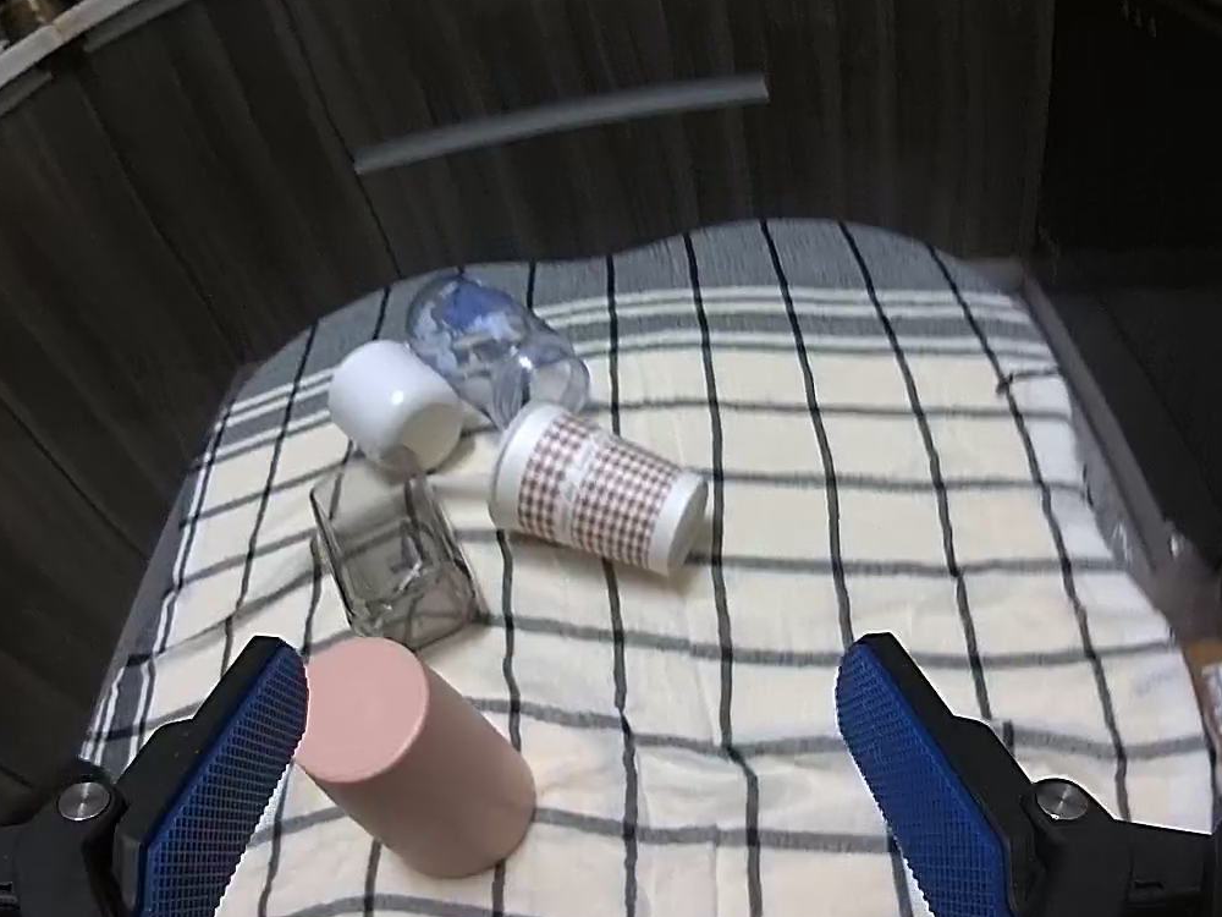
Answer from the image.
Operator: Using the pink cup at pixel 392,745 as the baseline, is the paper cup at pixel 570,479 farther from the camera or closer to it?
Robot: Farther.
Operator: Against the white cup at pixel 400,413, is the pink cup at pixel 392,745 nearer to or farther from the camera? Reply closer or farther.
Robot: Closer.
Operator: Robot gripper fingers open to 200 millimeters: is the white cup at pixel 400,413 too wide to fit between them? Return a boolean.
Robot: False
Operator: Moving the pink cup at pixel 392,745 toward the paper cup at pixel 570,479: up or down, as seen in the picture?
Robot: Up.
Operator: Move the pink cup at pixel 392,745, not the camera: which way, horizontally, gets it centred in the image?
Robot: Right.
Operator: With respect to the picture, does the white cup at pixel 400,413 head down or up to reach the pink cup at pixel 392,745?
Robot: Down.
